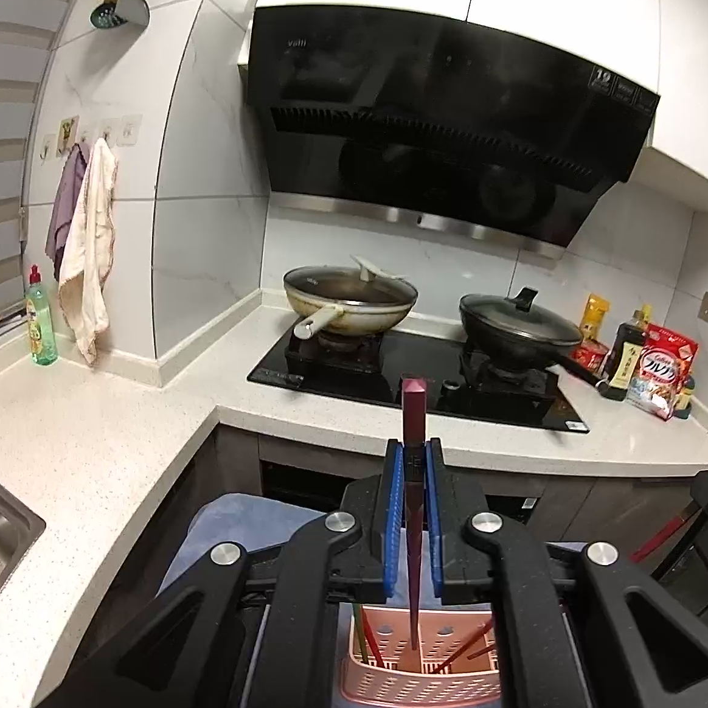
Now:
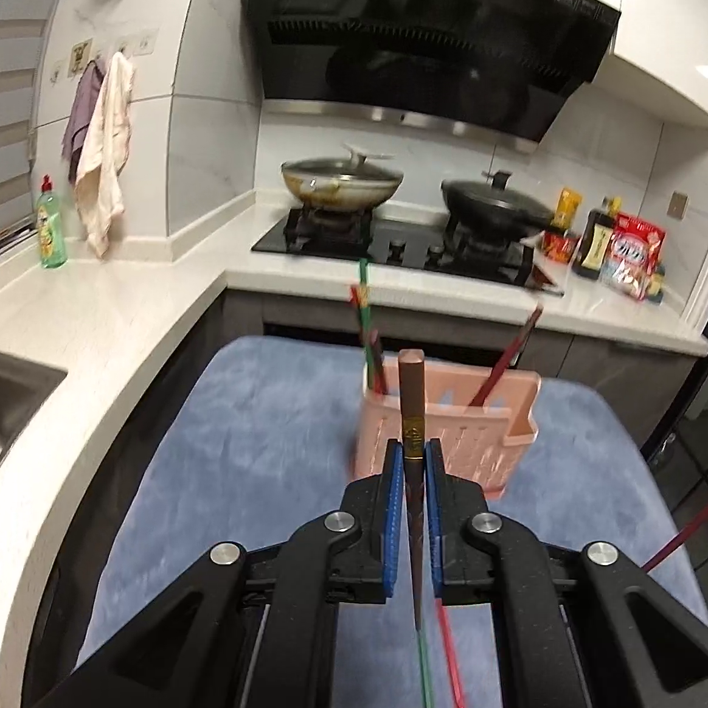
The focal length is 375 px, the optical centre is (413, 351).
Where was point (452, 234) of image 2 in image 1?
[470, 356]
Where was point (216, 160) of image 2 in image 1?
[213, 265]
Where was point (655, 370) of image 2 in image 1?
[678, 495]
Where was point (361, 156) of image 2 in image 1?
[371, 273]
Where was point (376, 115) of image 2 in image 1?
[392, 216]
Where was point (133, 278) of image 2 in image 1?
[119, 403]
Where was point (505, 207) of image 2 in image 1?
[529, 337]
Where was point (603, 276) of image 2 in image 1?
[630, 395]
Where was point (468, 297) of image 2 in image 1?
[483, 449]
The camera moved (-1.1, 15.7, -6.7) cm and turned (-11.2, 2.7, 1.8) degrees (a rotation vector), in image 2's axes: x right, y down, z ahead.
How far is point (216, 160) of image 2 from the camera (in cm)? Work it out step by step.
Match in image 1: (213, 265)
Lens distortion: too large to triangulate
Estimated depth ~ 77.6 cm
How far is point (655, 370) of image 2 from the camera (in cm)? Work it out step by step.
Match in image 1: (678, 495)
Lens distortion: too large to triangulate
Estimated depth ~ 93.7 cm
